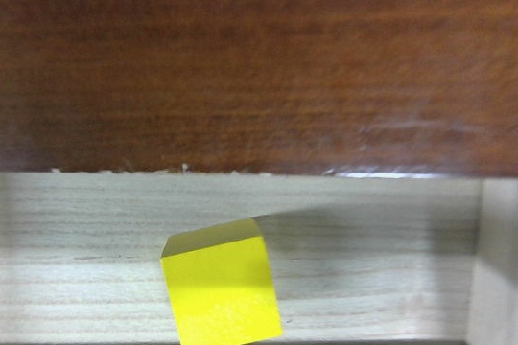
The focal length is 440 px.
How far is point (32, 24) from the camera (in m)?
0.155
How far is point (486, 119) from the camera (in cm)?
16.3
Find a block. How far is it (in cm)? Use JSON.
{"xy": [216, 269], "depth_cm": 21.5}
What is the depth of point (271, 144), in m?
0.162
